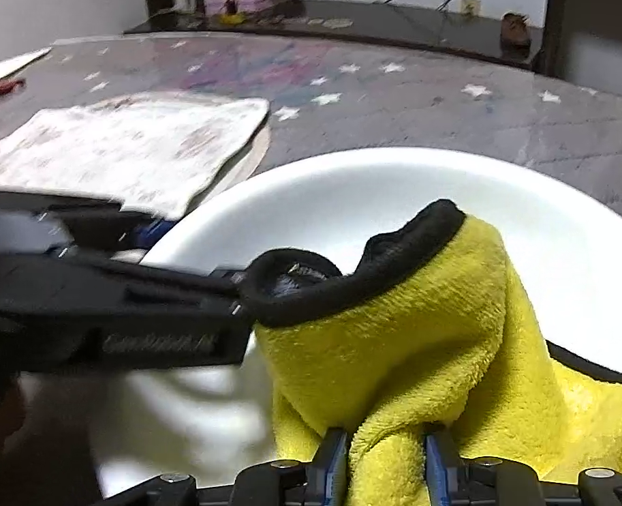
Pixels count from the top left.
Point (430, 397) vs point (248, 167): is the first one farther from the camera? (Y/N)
N.
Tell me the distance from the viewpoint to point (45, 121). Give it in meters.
0.473 m.
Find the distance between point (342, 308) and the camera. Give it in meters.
0.106 m.
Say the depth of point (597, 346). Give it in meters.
0.179 m.
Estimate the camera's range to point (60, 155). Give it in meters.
0.409 m.
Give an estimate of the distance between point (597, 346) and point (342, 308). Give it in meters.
0.133 m.
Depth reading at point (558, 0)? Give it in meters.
1.542 m.
